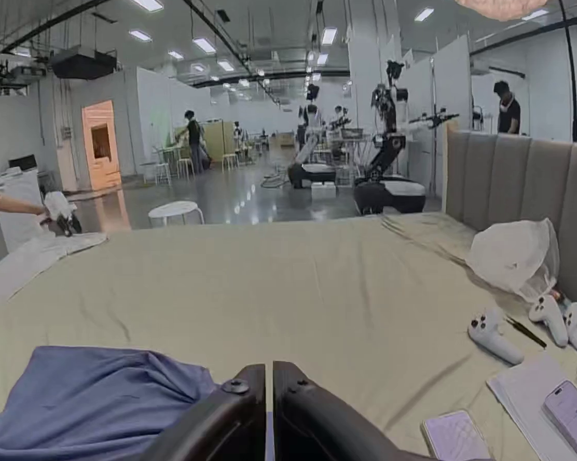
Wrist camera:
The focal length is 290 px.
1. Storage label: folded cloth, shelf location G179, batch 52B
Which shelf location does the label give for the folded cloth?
The label gives shelf location G179.
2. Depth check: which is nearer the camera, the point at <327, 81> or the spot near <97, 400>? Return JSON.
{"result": "spot near <97, 400>"}
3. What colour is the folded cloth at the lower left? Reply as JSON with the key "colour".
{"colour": "blue"}
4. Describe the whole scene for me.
A black gripper reaches over a wide surface covered with a pale beige sheet, with a cloth at the lower left and game controllers, a bag and phone-like items on the right. Behind it is a large, brightly lit indoor workspace with a shiny grey floor, robots on wheeled bases, stools and a few people.
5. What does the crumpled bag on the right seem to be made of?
It seems to be made of thin plastic.
